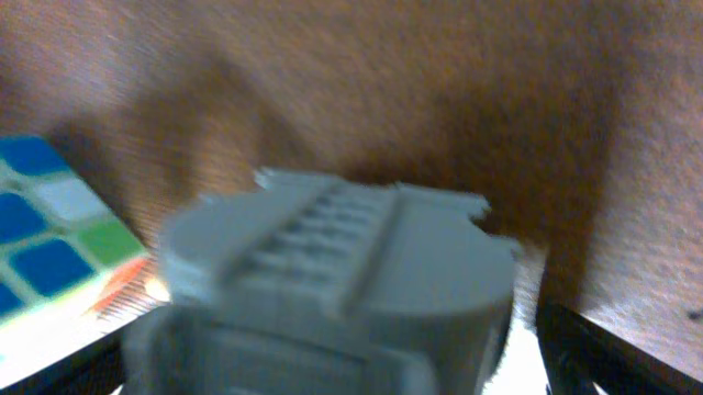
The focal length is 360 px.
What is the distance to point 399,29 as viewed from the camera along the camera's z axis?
3.49 inches

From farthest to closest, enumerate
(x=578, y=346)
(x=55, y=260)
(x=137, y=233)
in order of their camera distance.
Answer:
(x=137, y=233)
(x=55, y=260)
(x=578, y=346)

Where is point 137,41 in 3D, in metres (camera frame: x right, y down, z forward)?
(-0.064, -0.047, 0.107)

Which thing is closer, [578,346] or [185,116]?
[578,346]

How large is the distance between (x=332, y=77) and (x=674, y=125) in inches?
3.20

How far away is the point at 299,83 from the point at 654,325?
0.11 m

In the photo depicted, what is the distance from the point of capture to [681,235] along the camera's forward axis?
0.09 m

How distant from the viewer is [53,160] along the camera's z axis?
120 millimetres

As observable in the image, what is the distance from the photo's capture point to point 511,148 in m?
0.09

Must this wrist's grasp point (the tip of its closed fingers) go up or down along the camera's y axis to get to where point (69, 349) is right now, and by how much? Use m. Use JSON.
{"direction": "down", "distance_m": 0.032}

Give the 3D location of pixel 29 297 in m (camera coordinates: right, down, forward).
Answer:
(-0.082, 0.026, 0.090)

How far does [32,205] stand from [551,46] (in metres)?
0.15

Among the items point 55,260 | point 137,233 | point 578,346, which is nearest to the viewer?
point 578,346

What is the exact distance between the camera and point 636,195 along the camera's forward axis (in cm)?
8.5

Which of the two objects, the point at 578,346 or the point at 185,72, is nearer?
the point at 578,346

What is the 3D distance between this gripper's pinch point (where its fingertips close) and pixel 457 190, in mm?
47

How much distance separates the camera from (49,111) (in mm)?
121

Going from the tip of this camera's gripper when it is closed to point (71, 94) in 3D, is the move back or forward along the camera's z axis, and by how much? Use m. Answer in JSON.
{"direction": "forward", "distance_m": 0.023}

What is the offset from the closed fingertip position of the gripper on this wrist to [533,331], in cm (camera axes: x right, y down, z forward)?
(5.2, 0.4, 0.5)

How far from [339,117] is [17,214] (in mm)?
96

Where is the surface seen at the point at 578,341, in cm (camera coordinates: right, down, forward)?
(5.2, 3.3, 7.9)

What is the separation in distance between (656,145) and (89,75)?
161mm

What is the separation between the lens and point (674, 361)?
93mm

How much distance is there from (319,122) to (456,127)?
37 millimetres

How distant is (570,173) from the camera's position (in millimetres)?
87

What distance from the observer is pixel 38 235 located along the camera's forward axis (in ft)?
0.33
